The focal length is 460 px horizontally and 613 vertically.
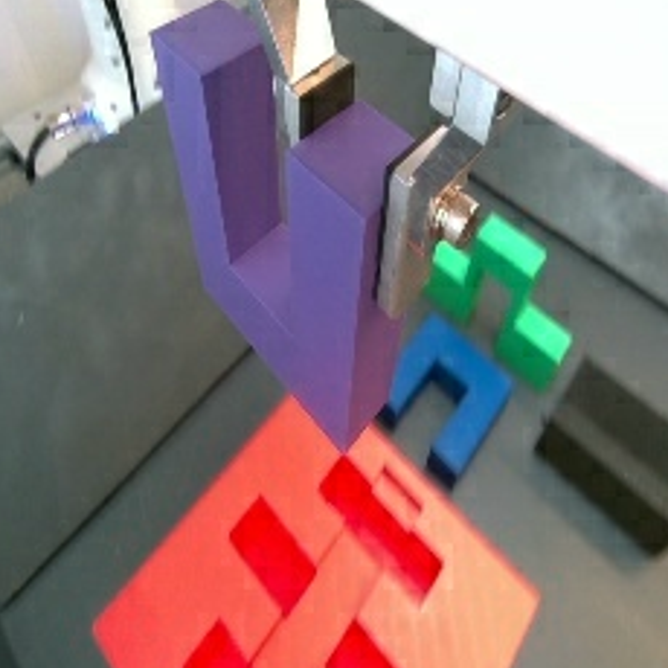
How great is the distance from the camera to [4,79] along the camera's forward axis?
75.0 centimetres

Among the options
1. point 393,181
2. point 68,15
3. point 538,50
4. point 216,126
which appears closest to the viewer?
point 538,50

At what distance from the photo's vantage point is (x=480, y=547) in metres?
0.350

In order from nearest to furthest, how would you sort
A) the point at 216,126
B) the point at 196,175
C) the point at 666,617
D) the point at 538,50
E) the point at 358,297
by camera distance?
the point at 538,50 → the point at 358,297 → the point at 216,126 → the point at 196,175 → the point at 666,617

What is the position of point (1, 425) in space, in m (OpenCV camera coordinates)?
(-0.273, 0.056, 0.366)

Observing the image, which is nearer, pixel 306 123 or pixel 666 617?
pixel 306 123

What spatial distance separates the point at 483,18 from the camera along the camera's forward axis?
7.2 centimetres

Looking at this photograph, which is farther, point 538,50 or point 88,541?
point 88,541

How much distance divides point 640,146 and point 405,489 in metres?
0.333

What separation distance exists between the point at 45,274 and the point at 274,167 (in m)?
0.286

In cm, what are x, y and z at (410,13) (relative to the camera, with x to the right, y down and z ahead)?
(1.4, -4.3, 8.1)

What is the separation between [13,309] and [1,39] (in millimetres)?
565

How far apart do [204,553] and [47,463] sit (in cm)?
16.0

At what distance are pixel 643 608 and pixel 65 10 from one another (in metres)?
1.024

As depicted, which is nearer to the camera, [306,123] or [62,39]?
[306,123]

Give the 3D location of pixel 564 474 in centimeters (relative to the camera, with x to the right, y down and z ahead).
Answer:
(21.9, 10.0, 43.1)

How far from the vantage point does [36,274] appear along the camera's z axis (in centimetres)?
37.8

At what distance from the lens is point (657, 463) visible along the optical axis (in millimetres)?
429

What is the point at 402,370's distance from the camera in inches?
17.90

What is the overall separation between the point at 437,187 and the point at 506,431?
1.268 feet

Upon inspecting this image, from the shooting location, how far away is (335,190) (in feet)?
0.420

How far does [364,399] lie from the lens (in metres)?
0.187

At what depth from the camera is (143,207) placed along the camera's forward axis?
429 millimetres
